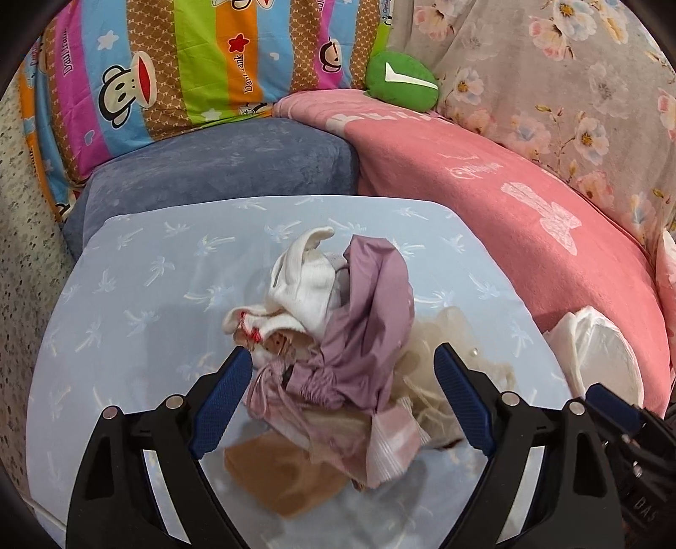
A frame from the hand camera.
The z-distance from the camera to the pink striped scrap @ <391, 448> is 12 centimetres.
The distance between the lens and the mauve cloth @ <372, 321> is 14 centimetres.
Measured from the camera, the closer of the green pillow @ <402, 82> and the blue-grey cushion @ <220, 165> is the blue-grey cushion.
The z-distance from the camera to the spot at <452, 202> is 48 centimetres.
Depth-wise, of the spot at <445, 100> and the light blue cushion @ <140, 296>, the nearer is the light blue cushion @ <140, 296>.
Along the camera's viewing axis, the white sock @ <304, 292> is 16 centimetres out.
